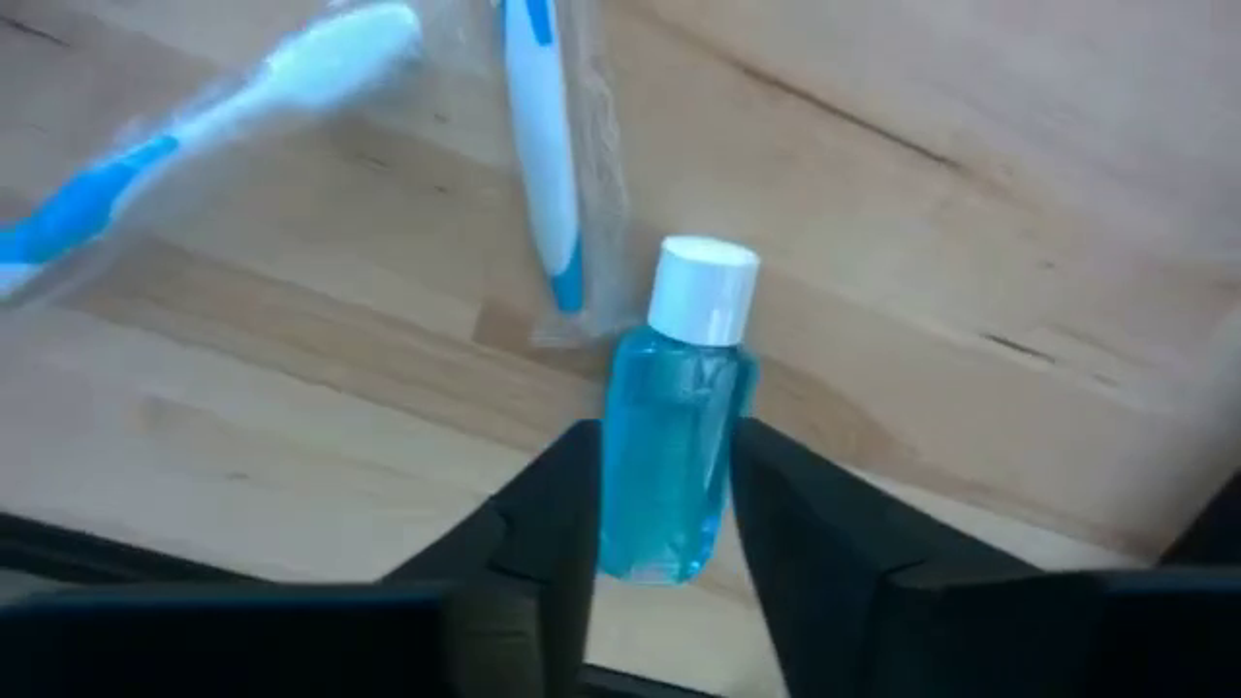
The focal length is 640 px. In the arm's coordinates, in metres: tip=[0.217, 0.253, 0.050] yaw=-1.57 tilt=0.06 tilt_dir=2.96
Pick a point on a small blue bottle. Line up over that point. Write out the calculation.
Small blue bottle: at (683, 380)
Spot straight below the gripper: (666, 367)
Gap right in the picture: about 0.004 m
Gap up in the picture: about -0.003 m
Picture right, in the arm's axes = (cos(yaw), sin(yaw)) = (cos(-1.57), sin(-1.57)) = (0.001, -1.000)
Picture up, in the arm's axes = (-sin(yaw), cos(yaw)) = (1.000, 0.001)
Move = gap right * picture right + gap up * picture up = 0.004 * (0.001, -1.000) + (-0.003) * (1.000, 0.001) = (-0.003, -0.004) m
Goal = tip + move = (0.217, 0.253) + (-0.003, -0.004) = (0.214, 0.249) m
Distance to move = sqrt((-0.003)^2 + (-0.004)^2) = 0.005 m
Lined up before moving (within 0.02 m)? 0.005 < 0.02, so yes
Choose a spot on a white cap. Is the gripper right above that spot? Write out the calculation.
White cap: at (708, 268)
Spot straight below the gripper: (666, 367)
Gap right in the picture: about 0.009 m
Gap up in the picture: about 0.021 m
Picture right, in the arm's axes = (cos(yaw), sin(yaw)) = (cos(-1.57), sin(-1.57)) = (0.001, -1.000)
Picture up, in the arm's axes = (-sin(yaw), cos(yaw)) = (1.000, 0.001)
Move = gap right * picture right + gap up * picture up = 0.009 * (0.001, -1.000) + 0.021 * (1.000, 0.001) = (0.021, -0.009) m
Goal = tip + move = (0.217, 0.253) + (0.021, -0.009) = (0.238, 0.244) m
Distance to move = sqrt(0.021^2 + (-0.009)^2) = 0.023 m
Lined up (within 0.02 m)? 0.023 >= 0.02, so no
